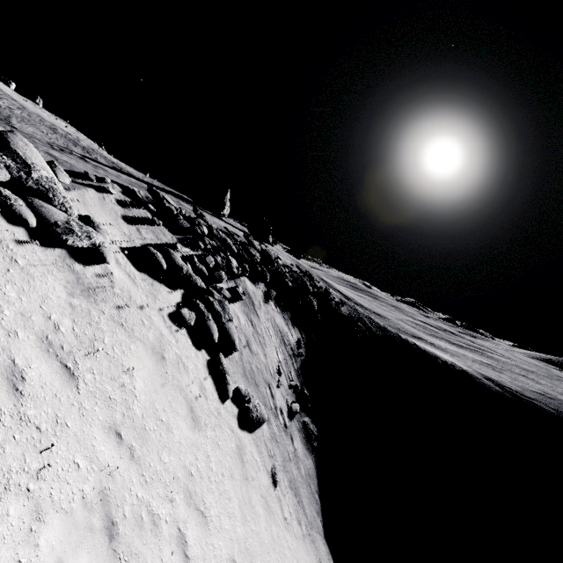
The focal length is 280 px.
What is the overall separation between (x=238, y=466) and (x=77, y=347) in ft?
23.6

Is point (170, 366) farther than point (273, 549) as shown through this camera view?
No

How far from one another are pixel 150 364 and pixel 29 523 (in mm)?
4329

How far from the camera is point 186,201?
53219mm

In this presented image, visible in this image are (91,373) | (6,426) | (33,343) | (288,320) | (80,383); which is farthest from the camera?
(288,320)

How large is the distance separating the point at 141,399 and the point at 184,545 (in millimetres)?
3465

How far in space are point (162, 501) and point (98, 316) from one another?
4.76m

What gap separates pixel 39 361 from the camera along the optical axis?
5.39m

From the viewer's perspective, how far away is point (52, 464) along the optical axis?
473 centimetres

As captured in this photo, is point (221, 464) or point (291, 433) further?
point (291, 433)

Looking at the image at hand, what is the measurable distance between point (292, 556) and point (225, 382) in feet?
22.9

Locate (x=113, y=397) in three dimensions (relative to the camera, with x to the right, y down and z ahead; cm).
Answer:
(-392, 270, 656)

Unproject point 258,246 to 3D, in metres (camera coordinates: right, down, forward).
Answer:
(-2.12, -3.16, 25.56)

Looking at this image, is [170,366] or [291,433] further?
[291,433]

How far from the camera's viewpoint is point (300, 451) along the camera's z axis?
1577cm

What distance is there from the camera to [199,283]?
13.0 metres

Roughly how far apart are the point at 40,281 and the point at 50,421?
3.13 m

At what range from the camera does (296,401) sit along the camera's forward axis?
18.4 m

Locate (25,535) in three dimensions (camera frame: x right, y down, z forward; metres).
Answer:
(-3.62, 3.58, 3.97)

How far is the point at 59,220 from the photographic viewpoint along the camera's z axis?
745 cm

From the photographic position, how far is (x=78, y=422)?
5531 millimetres

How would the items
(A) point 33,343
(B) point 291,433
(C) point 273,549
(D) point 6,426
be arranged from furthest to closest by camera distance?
(B) point 291,433
(C) point 273,549
(A) point 33,343
(D) point 6,426

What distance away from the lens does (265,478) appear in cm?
1162
